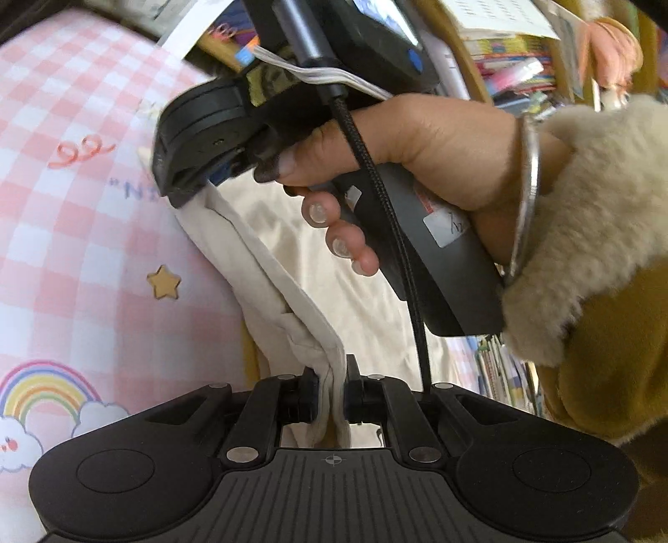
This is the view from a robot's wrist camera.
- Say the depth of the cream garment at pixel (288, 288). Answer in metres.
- 0.16 m.
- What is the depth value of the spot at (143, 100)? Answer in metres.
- 0.23 m.
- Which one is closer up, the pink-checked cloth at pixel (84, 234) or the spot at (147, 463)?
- The spot at (147, 463).
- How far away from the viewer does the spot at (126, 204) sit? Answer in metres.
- 0.18 m.
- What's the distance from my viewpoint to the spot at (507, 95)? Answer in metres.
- 0.47 m.
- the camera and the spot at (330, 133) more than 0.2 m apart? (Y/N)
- N.
